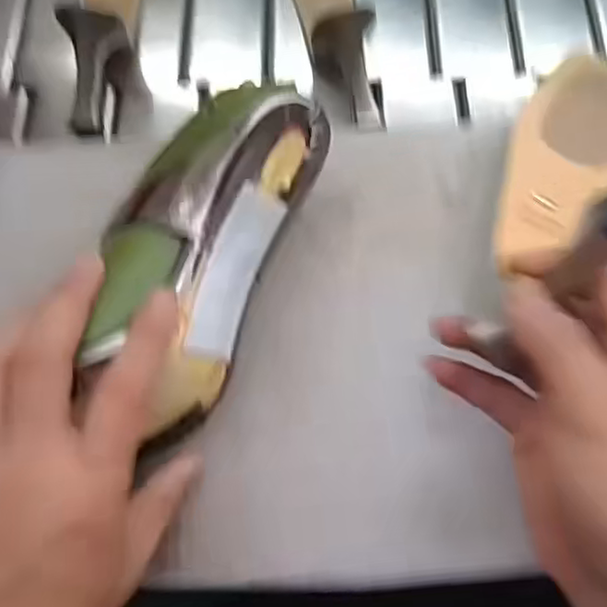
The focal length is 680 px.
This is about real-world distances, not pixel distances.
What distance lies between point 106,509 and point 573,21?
1.557 ft

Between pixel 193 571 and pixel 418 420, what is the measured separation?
0.134 m

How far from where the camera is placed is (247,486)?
1.194 feet

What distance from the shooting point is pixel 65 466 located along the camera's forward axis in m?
0.273

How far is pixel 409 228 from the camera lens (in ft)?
1.295

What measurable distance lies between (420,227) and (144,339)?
0.180m

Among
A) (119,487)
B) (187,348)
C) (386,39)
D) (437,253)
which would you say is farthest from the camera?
(386,39)

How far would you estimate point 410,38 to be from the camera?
1.650 ft

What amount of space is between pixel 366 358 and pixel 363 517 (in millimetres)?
80

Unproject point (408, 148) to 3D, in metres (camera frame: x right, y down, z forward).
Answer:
(0.067, -0.100, 0.422)

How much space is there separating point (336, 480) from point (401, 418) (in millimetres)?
47

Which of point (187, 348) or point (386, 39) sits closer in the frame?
point (187, 348)

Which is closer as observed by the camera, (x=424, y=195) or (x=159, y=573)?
(x=159, y=573)

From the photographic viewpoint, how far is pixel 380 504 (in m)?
0.362

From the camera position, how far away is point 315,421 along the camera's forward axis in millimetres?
371

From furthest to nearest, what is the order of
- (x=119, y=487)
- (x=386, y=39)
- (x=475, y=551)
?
(x=386, y=39) → (x=475, y=551) → (x=119, y=487)

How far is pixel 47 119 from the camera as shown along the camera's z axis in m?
0.495

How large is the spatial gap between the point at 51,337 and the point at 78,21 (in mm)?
260

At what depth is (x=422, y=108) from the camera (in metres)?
0.486

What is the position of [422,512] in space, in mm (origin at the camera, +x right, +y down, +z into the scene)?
(61, 104, 359)

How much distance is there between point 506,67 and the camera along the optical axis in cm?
49.0

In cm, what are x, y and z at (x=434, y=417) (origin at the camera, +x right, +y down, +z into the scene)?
(7.0, 5.8, 36.7)

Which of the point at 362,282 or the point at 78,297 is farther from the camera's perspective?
the point at 362,282
